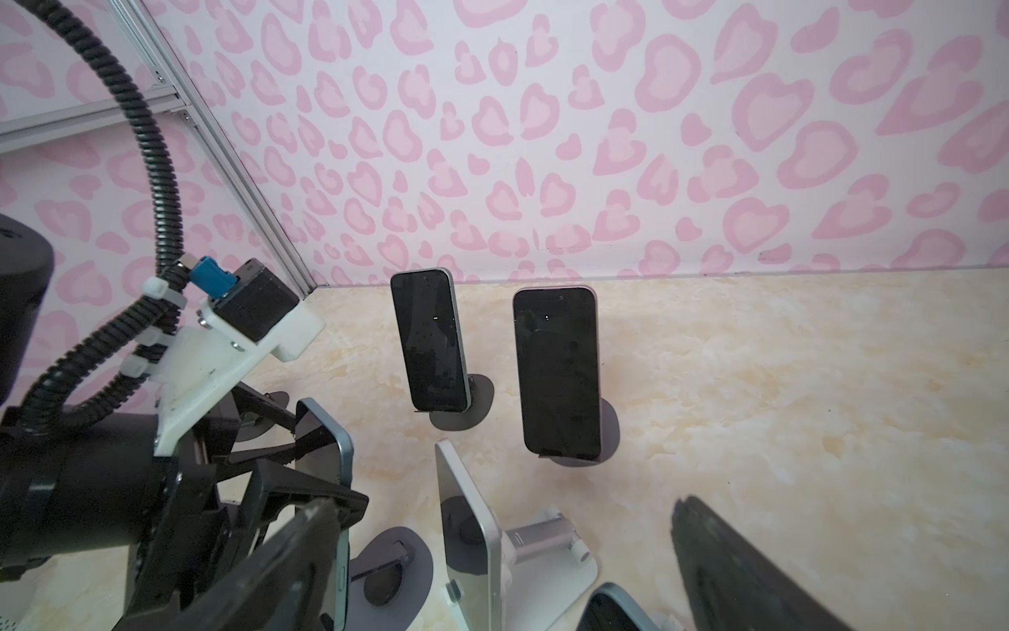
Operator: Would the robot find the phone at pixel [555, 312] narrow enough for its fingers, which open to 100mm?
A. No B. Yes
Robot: B. Yes
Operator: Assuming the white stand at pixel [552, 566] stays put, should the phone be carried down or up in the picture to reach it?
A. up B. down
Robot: B. down
